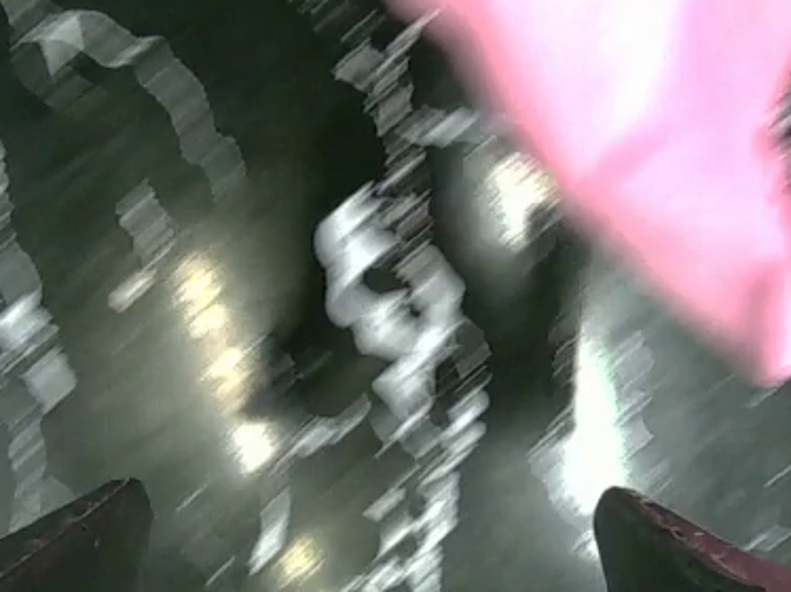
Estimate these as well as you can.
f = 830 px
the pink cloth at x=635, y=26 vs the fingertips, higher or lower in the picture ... higher
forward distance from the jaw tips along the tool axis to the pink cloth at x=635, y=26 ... 0.084 metres
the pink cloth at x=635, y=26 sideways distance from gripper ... 0.053 metres right
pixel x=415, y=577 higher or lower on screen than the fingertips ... lower
